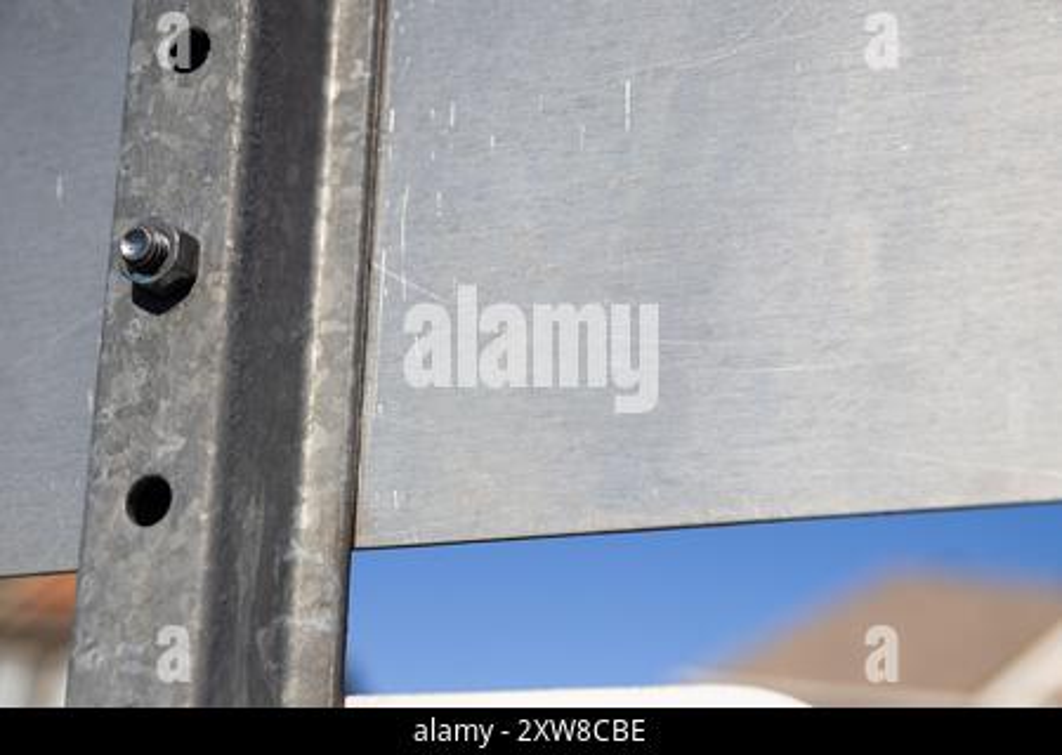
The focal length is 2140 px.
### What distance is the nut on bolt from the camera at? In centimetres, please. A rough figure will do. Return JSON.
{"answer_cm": 41}

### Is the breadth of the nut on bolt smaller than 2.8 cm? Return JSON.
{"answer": true}

